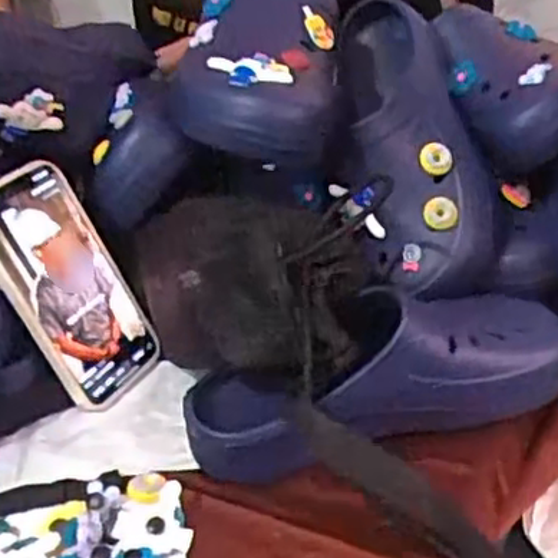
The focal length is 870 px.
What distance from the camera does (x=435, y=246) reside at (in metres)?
0.642

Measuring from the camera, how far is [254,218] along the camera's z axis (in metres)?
0.565

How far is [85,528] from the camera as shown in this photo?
49.9 cm

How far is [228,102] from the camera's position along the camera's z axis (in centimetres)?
58.9

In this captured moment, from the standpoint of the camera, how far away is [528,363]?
0.561m

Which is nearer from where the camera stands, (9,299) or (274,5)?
(9,299)

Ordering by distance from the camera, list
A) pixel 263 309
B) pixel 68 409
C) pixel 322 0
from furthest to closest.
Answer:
pixel 322 0, pixel 68 409, pixel 263 309

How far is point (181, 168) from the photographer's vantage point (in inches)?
24.18

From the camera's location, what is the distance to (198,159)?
0.606 meters

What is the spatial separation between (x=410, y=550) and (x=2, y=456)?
0.891 ft

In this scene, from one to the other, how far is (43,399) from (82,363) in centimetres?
3.7

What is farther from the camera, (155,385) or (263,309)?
(155,385)

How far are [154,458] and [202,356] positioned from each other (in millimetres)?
73

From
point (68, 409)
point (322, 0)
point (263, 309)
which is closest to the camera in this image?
point (263, 309)

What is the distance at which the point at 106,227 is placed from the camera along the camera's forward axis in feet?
2.144

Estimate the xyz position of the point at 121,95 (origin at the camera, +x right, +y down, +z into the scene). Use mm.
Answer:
(-122, -142, 685)

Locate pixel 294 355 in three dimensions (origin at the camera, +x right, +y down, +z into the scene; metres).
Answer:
(0.010, 0.048, 0.546)

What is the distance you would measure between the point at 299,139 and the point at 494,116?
17.7 cm

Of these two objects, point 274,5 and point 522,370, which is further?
point 274,5

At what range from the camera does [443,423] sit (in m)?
0.565

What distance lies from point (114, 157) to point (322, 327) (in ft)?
0.702

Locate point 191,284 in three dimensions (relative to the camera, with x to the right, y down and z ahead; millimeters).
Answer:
(-58, 4, 588)
